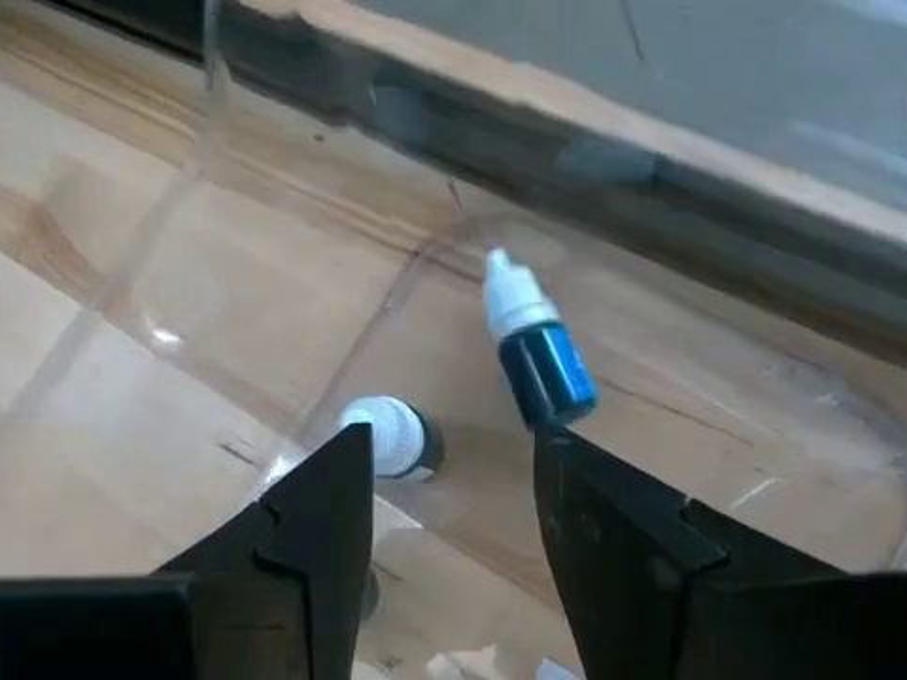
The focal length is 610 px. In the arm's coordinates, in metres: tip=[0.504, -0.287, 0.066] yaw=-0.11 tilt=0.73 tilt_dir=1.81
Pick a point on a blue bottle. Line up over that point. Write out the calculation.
Blue bottle: at (539, 354)
Where the gripper would land: (501, 479)
Gap right in the picture ≈ 0.013 m
Gap up in the picture ≈ 0.026 m
Picture right, in the arm's axes = (cos(yaw), sin(yaw)) = (cos(-0.11), sin(-0.11)) = (0.994, -0.110)
Picture up, in the arm's axes = (-sin(yaw), cos(yaw)) = (0.110, 0.994)
Move = gap right × picture right + gap up × picture up = 0.013 × (0.994, -0.110) + 0.026 × (0.110, 0.994) = (0.016, 0.024) m
Goal = tip + move = (0.504, -0.287) + (0.016, 0.024) = (0.520, -0.263) m
Distance to move = √(0.016² + 0.024²) = 0.029 m
Lined up already (within 0.02 m)? 0.029 ≥ 0.02, so no
